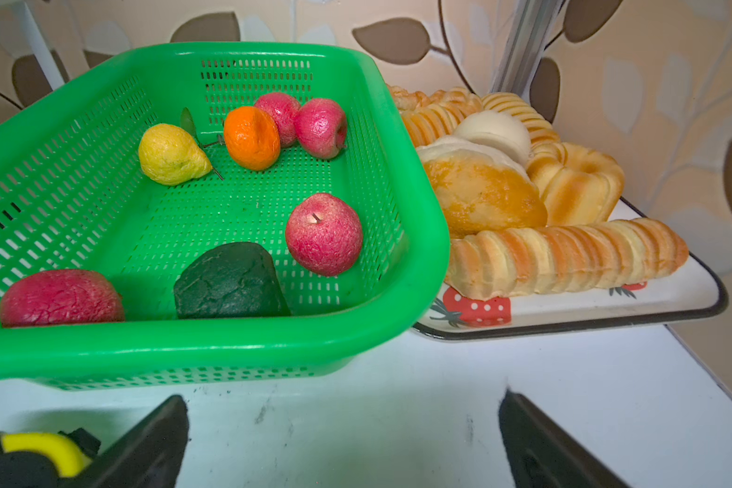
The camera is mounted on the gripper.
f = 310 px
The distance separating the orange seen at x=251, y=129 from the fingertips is 28 cm.
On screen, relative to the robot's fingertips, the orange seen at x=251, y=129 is higher.
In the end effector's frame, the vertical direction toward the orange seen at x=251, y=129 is up.
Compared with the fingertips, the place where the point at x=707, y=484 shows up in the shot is lower.
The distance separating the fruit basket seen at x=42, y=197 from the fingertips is 24 cm.
